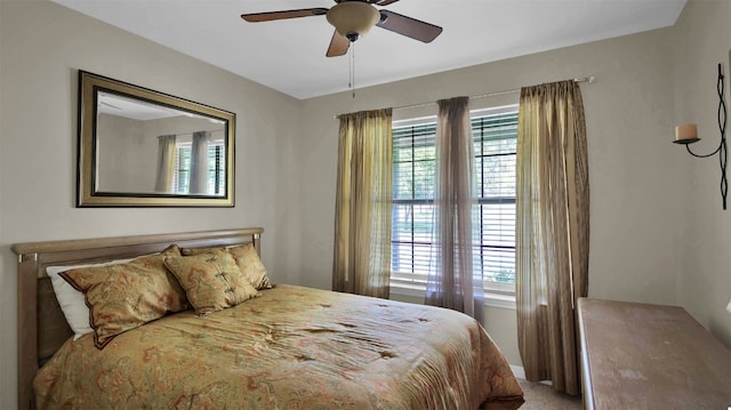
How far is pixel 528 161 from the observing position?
9.20 feet

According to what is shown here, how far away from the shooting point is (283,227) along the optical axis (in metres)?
3.85

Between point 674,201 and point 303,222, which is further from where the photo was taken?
point 303,222

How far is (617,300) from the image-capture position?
249 cm

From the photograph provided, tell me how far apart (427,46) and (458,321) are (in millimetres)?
2024

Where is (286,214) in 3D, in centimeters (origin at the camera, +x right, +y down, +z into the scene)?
(-86, 10, 388)

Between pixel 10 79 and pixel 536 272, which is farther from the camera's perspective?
pixel 536 272

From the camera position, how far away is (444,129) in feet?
10.3

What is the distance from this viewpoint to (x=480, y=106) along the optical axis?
3062 millimetres

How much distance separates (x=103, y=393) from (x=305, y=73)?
2770mm

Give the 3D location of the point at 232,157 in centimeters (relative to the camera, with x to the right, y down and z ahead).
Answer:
(-121, -44, 324)

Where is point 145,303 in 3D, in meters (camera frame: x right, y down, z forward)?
(-1.31, 0.58, 2.12)

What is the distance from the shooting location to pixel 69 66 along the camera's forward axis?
7.26ft

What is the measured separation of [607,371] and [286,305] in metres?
1.89

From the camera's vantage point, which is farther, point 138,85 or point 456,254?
point 456,254

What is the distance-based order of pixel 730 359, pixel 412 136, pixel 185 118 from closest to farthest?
pixel 730 359, pixel 185 118, pixel 412 136

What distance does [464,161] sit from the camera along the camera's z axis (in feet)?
10.0

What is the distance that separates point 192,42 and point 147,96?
0.52 meters

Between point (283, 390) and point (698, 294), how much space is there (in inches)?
92.5

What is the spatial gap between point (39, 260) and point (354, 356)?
1905 mm

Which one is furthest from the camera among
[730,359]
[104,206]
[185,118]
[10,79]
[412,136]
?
[412,136]

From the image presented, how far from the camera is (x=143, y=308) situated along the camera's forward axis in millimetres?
2100

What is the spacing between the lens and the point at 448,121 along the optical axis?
10.3ft
